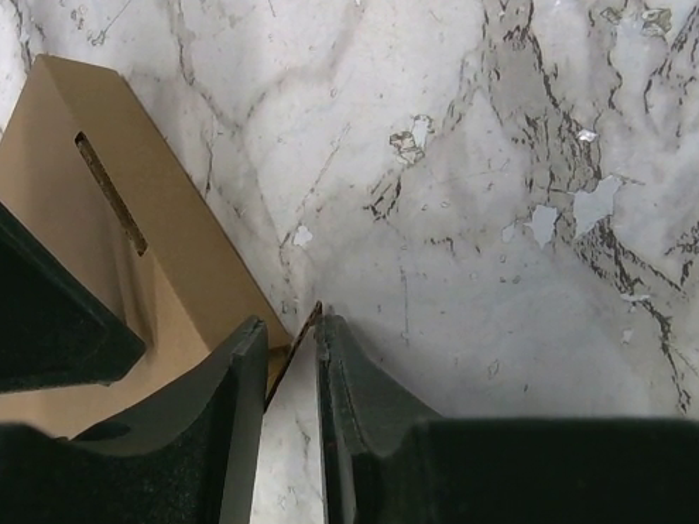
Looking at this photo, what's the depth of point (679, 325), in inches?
4.4
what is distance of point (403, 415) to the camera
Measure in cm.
8.1
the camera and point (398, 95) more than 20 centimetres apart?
no
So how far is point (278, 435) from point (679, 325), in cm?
11.2
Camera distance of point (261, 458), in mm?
174
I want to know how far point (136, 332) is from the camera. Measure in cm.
15.6
